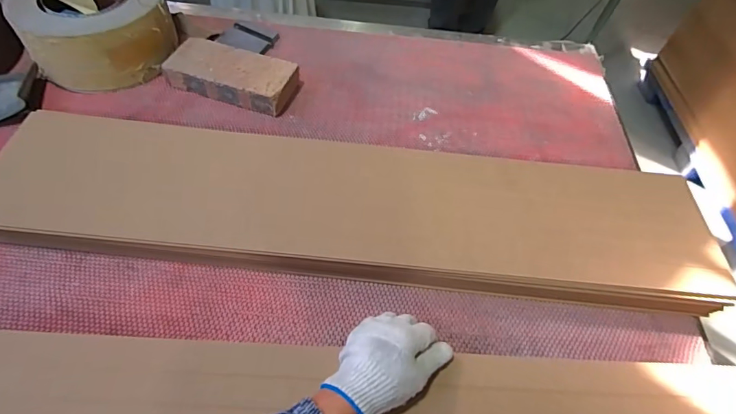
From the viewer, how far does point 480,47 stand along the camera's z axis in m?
0.91

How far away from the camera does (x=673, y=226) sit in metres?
0.60

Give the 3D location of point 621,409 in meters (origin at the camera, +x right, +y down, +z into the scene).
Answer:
(0.284, 0.227, 0.477)

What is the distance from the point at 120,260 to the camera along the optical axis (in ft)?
1.84

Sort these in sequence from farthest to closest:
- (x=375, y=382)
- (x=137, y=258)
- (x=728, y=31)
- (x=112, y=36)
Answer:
(x=728, y=31) > (x=112, y=36) > (x=137, y=258) > (x=375, y=382)

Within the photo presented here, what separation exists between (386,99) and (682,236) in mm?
513

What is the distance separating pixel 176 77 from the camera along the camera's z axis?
74.3 cm

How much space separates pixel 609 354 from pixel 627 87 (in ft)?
6.80

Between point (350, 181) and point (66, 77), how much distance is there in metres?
0.54

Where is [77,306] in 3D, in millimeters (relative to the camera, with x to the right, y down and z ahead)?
(-385, 131, 540)

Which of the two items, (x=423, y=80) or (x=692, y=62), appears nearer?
(x=423, y=80)

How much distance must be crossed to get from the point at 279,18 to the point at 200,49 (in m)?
0.23

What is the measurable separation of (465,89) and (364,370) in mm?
595

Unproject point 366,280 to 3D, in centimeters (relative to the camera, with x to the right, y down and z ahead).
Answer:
(-0.3, 10.3, 58.5)

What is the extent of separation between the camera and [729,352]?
1465mm

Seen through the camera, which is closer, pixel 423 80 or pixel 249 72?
pixel 249 72

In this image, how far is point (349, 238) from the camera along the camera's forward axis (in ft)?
1.93

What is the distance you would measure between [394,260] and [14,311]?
1.622 ft

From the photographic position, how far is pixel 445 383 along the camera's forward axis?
0.48 m

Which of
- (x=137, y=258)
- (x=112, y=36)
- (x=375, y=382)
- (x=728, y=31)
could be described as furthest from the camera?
(x=728, y=31)

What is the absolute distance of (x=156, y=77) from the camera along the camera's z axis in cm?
77.5

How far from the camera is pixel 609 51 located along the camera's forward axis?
2236mm
